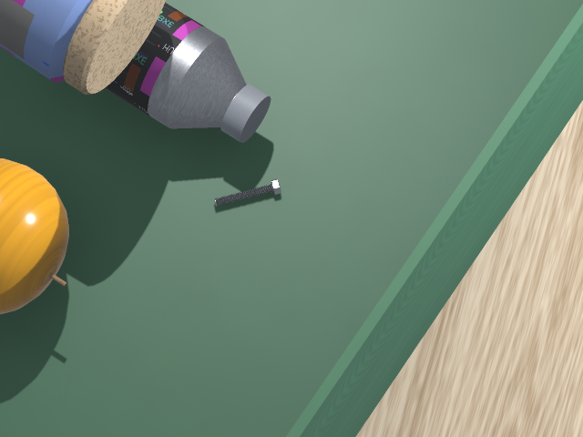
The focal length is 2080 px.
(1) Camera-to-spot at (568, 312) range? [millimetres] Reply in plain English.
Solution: It's 1139 mm away.
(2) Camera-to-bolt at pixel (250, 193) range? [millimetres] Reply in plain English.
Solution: It's 1157 mm away.
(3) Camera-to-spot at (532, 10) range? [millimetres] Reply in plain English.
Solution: It's 1197 mm away.
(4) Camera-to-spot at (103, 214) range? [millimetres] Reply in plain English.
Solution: It's 1161 mm away.
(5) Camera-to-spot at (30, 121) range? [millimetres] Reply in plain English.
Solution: It's 1180 mm away.
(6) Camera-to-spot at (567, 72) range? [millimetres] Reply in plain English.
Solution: It's 1060 mm away.
